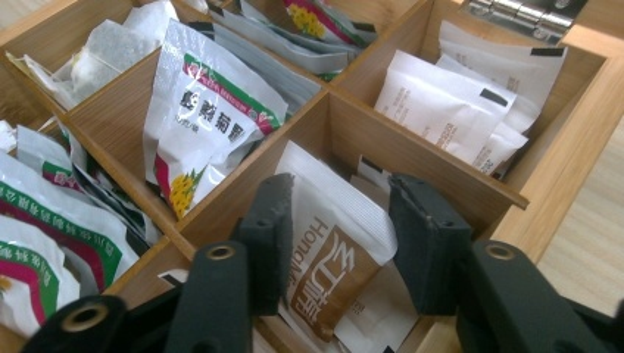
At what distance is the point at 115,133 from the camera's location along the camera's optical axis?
134mm

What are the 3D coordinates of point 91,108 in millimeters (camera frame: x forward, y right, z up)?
(122, -84, 26)

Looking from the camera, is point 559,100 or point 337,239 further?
point 559,100

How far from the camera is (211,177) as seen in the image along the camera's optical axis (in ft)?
0.365

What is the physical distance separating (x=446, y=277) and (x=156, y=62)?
0.132 metres

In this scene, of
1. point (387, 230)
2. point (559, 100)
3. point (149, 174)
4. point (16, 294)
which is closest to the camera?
point (387, 230)

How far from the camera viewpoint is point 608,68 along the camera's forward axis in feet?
0.348

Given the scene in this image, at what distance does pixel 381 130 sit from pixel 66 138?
0.113m

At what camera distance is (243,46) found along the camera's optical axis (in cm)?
12.7

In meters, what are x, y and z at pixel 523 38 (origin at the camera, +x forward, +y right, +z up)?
(0.121, 0.081, 0.052)

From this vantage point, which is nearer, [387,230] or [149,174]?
[387,230]

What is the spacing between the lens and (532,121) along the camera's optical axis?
0.443ft

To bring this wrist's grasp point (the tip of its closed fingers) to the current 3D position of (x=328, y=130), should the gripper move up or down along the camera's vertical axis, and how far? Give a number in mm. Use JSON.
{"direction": "up", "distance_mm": 25}

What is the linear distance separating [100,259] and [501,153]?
0.492ft

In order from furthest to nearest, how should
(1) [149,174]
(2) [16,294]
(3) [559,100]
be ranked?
(1) [149,174], (3) [559,100], (2) [16,294]

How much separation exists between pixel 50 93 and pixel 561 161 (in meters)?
0.187

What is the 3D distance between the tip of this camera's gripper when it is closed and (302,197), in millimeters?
13

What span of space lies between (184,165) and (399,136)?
88 millimetres

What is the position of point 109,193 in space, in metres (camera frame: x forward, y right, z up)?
(0.098, -0.062, -0.005)

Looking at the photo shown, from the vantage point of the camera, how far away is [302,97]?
0.116m

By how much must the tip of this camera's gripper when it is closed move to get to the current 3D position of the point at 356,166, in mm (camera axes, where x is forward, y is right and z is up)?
(21, 10, 11)

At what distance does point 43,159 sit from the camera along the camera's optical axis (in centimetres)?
10.8

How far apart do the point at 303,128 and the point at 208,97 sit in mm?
45

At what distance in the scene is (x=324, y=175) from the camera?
0.104m

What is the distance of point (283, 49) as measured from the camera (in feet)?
0.386

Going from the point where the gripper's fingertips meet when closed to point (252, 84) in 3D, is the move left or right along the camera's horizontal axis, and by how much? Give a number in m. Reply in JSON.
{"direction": "left", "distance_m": 0.030}

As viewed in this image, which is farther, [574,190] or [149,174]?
[149,174]
